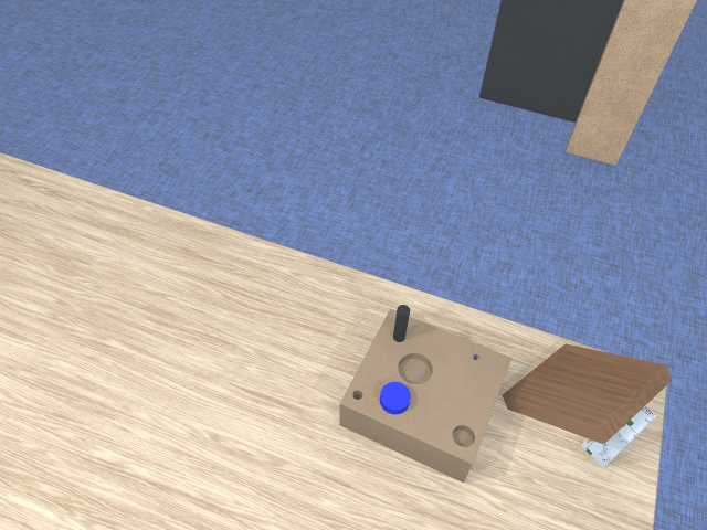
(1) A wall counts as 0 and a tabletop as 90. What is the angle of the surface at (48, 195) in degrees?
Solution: 90 degrees
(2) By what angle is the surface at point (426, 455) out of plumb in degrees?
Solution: 0 degrees
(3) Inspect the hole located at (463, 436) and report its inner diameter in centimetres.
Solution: 2.8 cm
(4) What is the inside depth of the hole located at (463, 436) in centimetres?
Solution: 1.4 cm
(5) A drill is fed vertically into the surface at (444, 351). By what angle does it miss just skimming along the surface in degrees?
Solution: 90 degrees
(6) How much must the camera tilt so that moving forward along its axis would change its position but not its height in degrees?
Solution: 53 degrees
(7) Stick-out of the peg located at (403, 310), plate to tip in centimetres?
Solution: 6.7 cm
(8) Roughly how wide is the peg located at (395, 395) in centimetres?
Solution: 3.8 cm
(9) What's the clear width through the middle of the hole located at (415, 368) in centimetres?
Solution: 4.6 cm
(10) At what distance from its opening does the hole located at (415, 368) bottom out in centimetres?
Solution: 1.5 cm
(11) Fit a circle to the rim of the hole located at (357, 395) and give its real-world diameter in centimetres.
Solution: 1.3 cm
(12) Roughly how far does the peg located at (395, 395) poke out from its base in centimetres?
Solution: 1.4 cm
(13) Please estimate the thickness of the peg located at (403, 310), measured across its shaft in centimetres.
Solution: 1.7 cm
